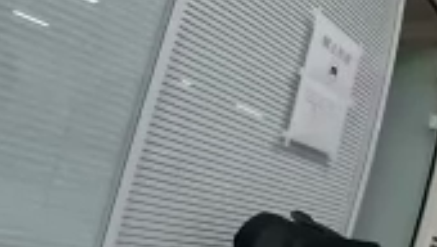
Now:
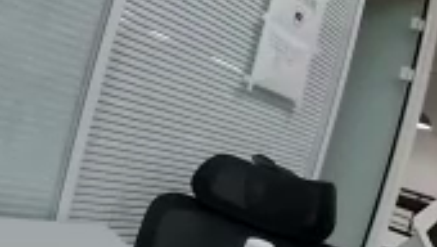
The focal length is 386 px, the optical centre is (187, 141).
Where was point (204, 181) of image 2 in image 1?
[246, 240]
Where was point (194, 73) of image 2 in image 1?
[231, 128]
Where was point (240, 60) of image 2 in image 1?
[277, 115]
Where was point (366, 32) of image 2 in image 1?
[397, 82]
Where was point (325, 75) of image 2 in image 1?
[359, 128]
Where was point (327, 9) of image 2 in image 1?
[361, 62]
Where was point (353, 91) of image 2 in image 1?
[382, 140]
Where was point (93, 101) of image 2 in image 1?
[133, 157]
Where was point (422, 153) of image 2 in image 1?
out of view
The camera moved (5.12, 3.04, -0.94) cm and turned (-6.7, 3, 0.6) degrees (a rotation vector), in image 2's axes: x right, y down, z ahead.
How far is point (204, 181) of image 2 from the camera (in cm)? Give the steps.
Match in image 1: (246, 240)
Lens distortion: small
Corrected for the turn = (246, 240) rotated by (6.7, -3, -0.6) degrees = (225, 192)
Parallax in x = 225 - 204 = 21 px
Pixels from centre = 225 - 187 = 38 px
Depth = (focal length · move right - pixels from centre · move ahead) / parallax = (386 · 5.12 - 38 · (-0.94)) / 21 = (1976.32 - (-35.72)) / 21 = 2012.04 / 21 = 95.8 cm
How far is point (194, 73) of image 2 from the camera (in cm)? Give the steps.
Match in image 1: (231, 128)
Lens distortion: small
Corrected for the turn = (231, 128) rotated by (6.7, -3, -0.6) degrees = (211, 82)
Parallax in x = 211 - 194 = 17 px
Pixels from centre = 211 - 187 = 24 px
Depth = (focal length · move right - pixels from centre · move ahead) / parallax = (386 · 5.12 - 24 · (-0.94)) / 17 = (1976.32 - (-22.56)) / 17 = 1998.88 / 17 = 117.6 cm
